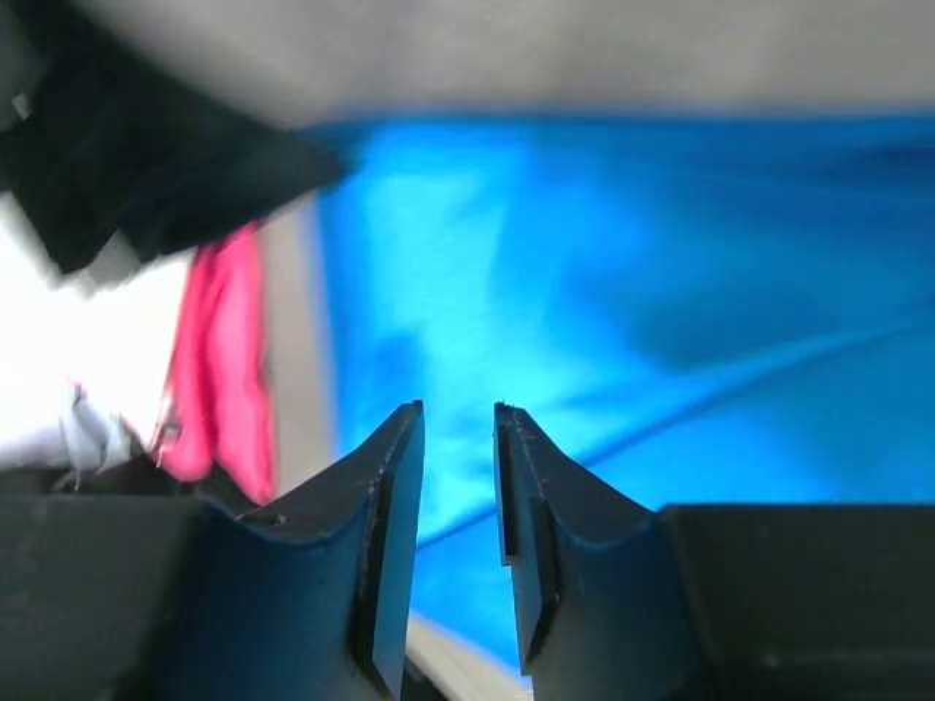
Operator: depth from camera for the pink cloth @ x=219, y=416
A: 379 millimetres
B: 232 millimetres
Robot: A: 379 millimetres
Operator: Tell me whether the jaws would still fall short of the bright blue shiny cloth @ x=699, y=298 once pushed 20 millimetres along their axis.
A: No
B: Yes
Robot: B: Yes
Operator: Should the jaws be shifted right to match up with the bright blue shiny cloth @ x=699, y=298?
A: Yes
B: No
Robot: A: Yes
Operator: How far left or right of the fingertips is the pink cloth @ x=219, y=416?
A: left by 164 millimetres
B: right by 164 millimetres
Robot: A: left by 164 millimetres
